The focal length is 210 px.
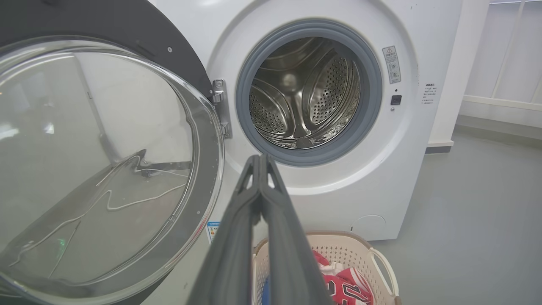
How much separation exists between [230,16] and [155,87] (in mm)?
219

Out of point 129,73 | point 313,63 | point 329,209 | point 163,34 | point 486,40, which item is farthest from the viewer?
point 486,40

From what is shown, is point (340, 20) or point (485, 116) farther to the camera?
point (485, 116)

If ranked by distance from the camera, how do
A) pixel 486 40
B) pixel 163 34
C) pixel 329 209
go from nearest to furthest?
pixel 163 34 < pixel 329 209 < pixel 486 40

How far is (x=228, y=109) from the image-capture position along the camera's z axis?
491mm

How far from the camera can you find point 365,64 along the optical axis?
0.448 meters

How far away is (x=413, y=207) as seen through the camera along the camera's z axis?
81.9 cm

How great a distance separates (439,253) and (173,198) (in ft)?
2.629

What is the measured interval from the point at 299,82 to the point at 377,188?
19.40 inches

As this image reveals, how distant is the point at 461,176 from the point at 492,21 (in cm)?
105.0

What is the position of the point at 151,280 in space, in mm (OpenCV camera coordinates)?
(-149, 169, 257)

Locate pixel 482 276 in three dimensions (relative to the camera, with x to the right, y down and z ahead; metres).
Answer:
(0.617, 0.373, 0.549)

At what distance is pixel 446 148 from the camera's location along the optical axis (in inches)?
46.81

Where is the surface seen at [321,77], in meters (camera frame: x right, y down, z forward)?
(0.211, -0.280, 0.829)

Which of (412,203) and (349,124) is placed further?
(412,203)

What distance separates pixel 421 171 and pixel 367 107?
791 mm

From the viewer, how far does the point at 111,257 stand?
9.82 inches

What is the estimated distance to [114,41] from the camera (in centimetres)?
24.5

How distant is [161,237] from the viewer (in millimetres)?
321

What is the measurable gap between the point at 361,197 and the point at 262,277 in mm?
342

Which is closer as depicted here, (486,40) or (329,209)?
(329,209)

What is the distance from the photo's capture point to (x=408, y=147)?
1.684ft

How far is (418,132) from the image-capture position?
496 mm
